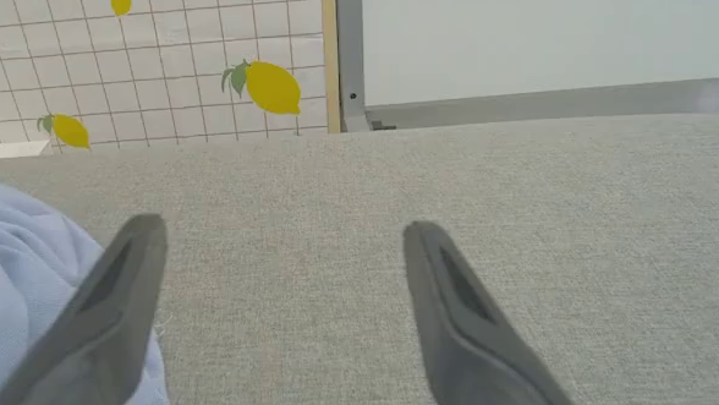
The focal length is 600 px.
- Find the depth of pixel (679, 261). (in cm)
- Around 30.7 cm
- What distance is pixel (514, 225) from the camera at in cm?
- Around 32.0 cm
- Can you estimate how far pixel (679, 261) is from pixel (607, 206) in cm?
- Around 4.7 cm
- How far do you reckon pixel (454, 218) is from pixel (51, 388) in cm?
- Around 27.1 cm
